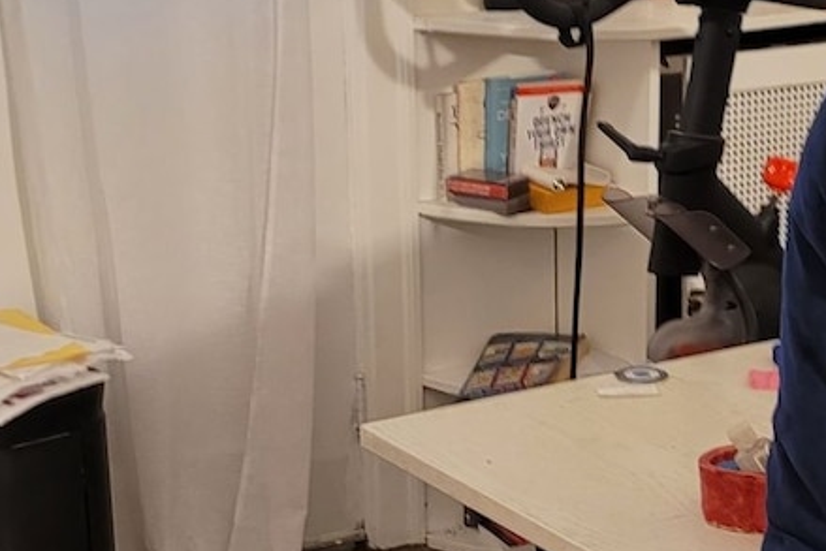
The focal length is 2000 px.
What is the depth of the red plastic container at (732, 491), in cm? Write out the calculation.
Endpoints: (732, 446), (732, 532)
True size: about 7.8 cm
Apparent size = 532 - 446 = 86 px
Distance from the camera = focal length * true size / apparent size = 2000 * 7.8 / 86 = 181.4 cm
